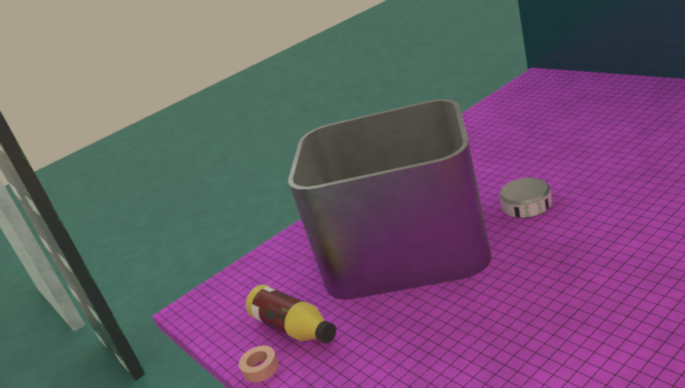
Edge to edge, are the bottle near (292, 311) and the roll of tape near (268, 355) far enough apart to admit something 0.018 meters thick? yep
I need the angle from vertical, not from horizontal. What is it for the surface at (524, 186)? 90 degrees
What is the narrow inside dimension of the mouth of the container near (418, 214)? 0.222 meters
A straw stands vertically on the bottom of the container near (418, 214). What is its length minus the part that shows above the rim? 0.199 meters
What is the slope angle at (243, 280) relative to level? 0 degrees
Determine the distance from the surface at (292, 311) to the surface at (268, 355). 0.070 meters
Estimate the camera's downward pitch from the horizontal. 27 degrees
